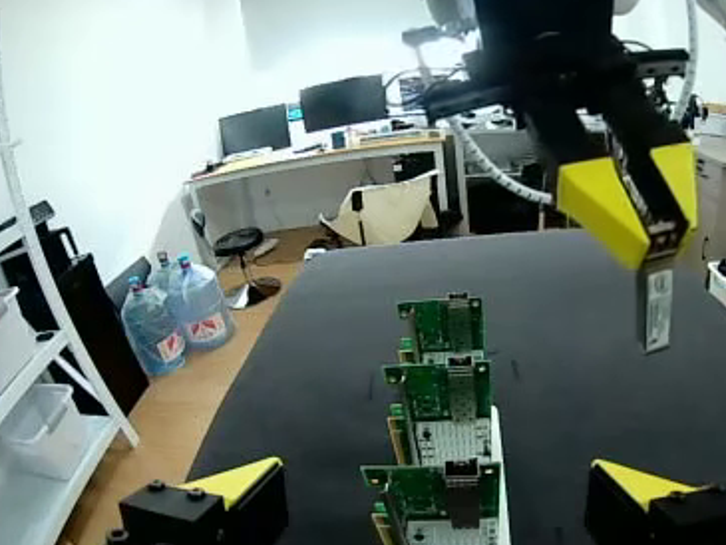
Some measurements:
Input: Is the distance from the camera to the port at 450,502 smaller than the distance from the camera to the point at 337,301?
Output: Yes
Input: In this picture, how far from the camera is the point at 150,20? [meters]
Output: 2.243 m
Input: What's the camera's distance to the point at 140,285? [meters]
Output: 1.898 m
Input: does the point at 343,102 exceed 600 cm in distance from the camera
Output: No
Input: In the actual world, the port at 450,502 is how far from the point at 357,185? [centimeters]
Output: 312.4 cm
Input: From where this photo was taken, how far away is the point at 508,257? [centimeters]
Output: 68.9 cm
